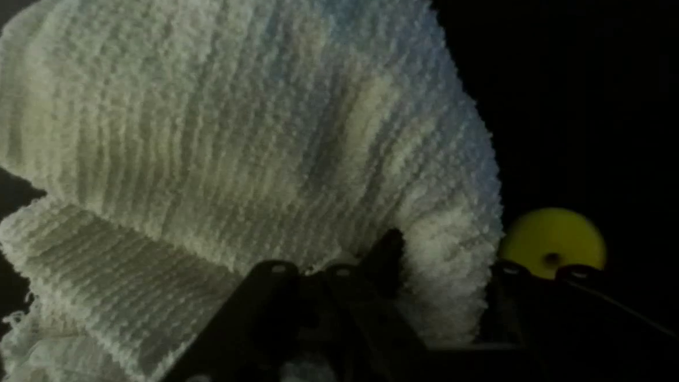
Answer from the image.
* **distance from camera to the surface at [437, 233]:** 0.129 m.
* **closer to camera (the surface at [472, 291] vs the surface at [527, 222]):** The surface at [472, 291].
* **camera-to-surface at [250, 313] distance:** 0.103 m.
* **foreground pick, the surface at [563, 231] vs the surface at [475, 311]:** The surface at [475, 311].
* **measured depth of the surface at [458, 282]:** 0.126 m.
